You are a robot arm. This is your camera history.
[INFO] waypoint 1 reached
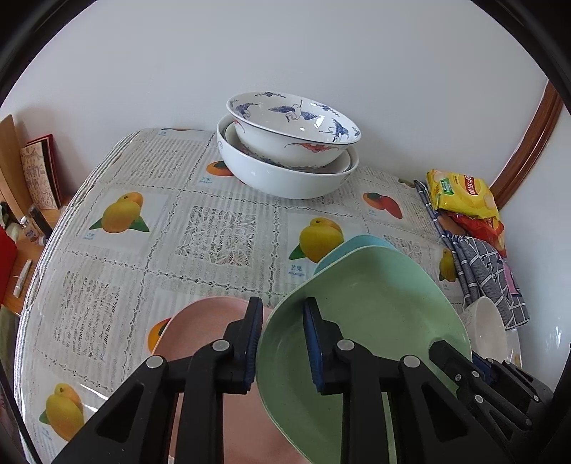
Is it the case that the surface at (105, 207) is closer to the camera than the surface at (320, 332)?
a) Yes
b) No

b)

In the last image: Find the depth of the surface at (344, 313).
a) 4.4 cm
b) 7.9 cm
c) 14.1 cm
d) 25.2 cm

c)

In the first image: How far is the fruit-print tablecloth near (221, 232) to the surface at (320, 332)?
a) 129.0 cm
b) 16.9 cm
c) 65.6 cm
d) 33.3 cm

b)

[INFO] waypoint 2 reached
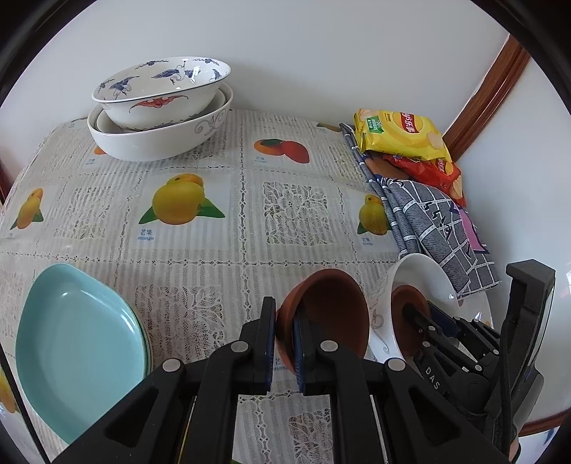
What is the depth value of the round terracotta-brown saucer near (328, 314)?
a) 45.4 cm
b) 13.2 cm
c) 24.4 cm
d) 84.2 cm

b)

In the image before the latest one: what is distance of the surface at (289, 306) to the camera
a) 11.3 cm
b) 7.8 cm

a)

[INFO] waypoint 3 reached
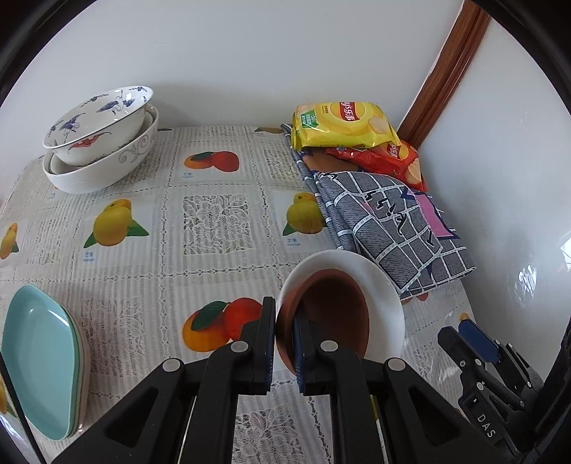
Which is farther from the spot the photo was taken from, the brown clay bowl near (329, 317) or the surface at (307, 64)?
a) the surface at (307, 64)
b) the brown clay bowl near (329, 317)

a)

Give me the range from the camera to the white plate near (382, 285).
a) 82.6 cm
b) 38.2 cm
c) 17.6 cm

c)

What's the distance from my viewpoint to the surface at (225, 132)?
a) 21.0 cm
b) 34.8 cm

b)

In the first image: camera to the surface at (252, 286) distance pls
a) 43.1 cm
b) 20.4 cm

b)

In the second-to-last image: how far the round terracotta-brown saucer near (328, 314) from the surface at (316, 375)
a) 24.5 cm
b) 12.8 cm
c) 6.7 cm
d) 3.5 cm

c)

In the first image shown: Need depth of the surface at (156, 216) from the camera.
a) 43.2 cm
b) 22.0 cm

b)

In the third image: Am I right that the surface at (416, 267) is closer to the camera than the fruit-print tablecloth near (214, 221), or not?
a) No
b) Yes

b)

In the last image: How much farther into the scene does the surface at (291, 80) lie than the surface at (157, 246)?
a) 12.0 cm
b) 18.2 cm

a)

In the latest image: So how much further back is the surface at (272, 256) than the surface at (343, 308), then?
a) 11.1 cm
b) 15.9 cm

a)

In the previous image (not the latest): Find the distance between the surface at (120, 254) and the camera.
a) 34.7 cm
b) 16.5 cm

b)

